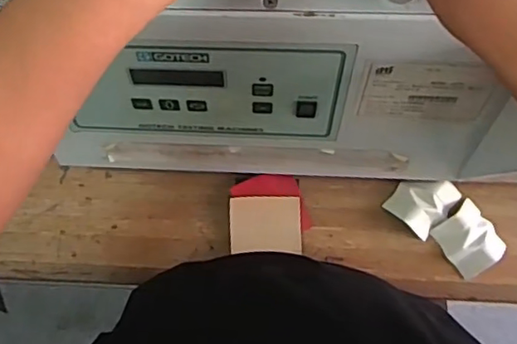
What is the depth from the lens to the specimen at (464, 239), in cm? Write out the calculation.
Edges: (448, 217), (490, 267)
True size across the line of sight ≈ 6.7 cm
Apparent size = √((490 − 448)² + (267 − 217)²) = 65 px
Focal length ≈ 580 px
Depth = focal length × true size ÷ apparent size = 580 × 6.7 ÷ 65 = 59.8 cm
